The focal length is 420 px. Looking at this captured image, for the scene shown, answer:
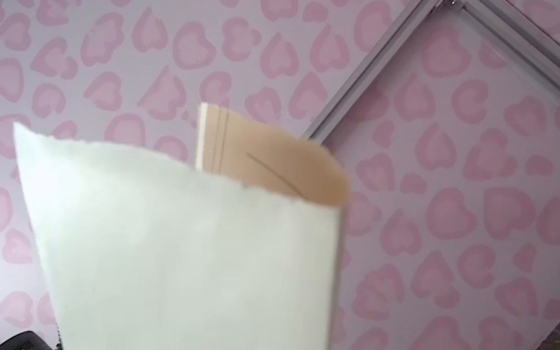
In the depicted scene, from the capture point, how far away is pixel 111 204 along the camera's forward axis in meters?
0.082

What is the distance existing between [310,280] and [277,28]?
688mm

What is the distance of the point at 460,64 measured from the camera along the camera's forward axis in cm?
69.0

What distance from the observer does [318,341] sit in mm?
57

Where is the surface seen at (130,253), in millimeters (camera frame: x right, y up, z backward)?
(-30, -15, -81)

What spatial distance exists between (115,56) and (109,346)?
2.279 ft

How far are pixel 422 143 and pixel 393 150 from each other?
4.3 centimetres

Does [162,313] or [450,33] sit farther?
[450,33]

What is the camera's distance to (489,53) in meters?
0.690

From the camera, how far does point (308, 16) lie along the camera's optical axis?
0.709m

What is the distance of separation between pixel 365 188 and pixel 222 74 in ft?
0.919

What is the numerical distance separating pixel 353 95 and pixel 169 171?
0.601 metres

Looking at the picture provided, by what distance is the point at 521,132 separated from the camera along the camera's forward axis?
673 millimetres

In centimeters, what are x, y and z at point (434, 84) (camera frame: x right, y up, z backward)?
(22.6, 11.8, -68.8)

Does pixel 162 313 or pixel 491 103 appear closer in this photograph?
pixel 162 313

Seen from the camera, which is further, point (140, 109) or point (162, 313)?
point (140, 109)

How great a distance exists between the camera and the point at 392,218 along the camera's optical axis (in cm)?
66.1

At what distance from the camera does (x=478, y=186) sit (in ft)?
2.177

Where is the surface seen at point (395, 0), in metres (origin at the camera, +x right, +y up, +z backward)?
(0.169, 0.237, -0.707)

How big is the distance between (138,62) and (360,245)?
0.450 metres

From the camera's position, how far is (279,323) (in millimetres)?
61
